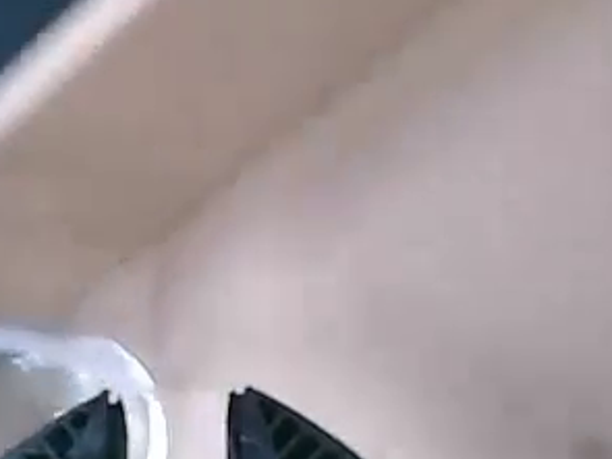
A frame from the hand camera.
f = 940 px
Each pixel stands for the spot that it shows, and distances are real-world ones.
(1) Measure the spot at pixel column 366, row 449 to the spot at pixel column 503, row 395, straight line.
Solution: approx. 2.4 centimeters
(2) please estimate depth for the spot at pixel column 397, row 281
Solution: approx. 15.7 centimeters
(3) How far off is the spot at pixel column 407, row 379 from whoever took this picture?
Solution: approx. 15.4 centimeters
